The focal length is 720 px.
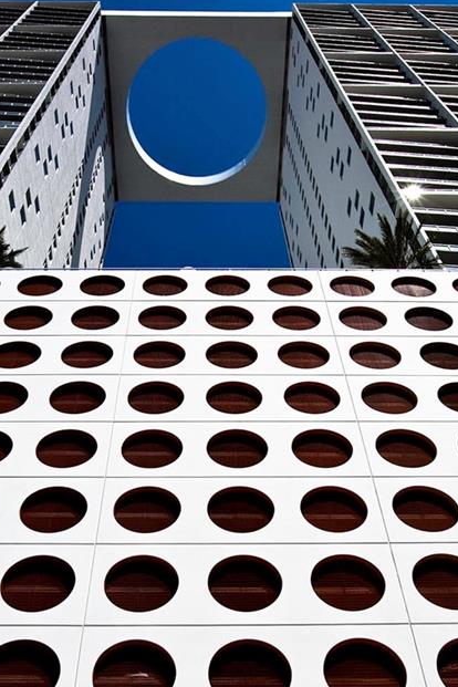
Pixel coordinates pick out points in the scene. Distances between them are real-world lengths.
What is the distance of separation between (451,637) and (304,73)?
2520 inches

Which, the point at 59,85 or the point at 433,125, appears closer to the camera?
the point at 433,125

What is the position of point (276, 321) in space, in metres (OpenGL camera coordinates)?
(1.39, 0.57, -21.89)

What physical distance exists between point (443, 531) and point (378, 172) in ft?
98.4

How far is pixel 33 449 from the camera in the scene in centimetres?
1678

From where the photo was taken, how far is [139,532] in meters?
14.6

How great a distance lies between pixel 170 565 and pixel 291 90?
69821 mm

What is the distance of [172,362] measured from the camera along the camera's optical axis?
2002 cm

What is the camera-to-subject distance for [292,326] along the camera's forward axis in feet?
71.6

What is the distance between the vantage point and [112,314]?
72.4 ft

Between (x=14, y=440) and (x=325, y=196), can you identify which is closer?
(x=14, y=440)

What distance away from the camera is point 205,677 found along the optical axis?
1159 centimetres

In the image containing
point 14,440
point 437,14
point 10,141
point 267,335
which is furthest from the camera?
point 437,14

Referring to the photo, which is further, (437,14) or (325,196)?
(437,14)

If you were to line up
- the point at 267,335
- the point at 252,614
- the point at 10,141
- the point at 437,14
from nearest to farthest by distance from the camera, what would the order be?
1. the point at 252,614
2. the point at 267,335
3. the point at 10,141
4. the point at 437,14

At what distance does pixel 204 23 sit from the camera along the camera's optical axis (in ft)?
254

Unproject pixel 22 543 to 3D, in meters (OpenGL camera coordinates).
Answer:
(-4.22, -4.08, -14.19)

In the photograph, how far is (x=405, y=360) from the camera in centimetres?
2042

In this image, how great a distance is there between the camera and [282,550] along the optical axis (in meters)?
14.1

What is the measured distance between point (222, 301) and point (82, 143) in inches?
1908

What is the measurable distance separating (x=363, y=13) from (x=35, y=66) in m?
35.4

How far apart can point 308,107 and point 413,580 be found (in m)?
58.5

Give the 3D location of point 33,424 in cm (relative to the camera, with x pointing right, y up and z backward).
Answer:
(-482, -201, -1759)
